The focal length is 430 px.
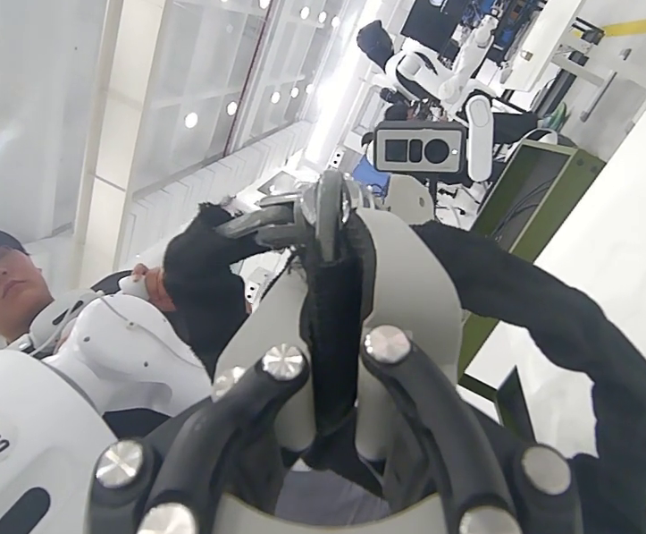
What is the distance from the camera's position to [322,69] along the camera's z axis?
18.887 ft

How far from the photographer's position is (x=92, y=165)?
166.31 inches

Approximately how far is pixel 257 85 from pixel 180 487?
20.670 ft

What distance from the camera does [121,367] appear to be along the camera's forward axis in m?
0.486

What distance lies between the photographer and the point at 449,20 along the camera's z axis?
3.806 metres

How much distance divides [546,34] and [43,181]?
430.9 cm

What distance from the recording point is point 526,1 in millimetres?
3835

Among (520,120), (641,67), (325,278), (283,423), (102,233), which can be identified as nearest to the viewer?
(283,423)

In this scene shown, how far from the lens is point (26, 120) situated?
3591 mm

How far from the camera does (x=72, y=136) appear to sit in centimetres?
407.0

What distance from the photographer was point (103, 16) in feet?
12.085

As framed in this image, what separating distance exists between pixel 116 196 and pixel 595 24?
451.7 cm

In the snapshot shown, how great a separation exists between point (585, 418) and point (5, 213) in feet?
15.506

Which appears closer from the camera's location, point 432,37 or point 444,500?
point 444,500

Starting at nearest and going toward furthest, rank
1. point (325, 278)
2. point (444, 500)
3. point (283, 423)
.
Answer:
point (444, 500), point (283, 423), point (325, 278)

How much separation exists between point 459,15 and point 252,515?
455.0cm

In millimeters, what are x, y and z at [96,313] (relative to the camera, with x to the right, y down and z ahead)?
(-269, 56, 514)

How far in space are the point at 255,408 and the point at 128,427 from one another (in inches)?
18.59

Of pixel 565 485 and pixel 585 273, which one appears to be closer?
pixel 565 485

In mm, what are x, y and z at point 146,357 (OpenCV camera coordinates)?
(-202, 105, 502)

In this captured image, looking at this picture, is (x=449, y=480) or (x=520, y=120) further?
(x=520, y=120)

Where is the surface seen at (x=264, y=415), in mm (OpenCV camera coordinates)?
(-11, 27, 79)

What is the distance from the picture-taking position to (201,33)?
4.659 m
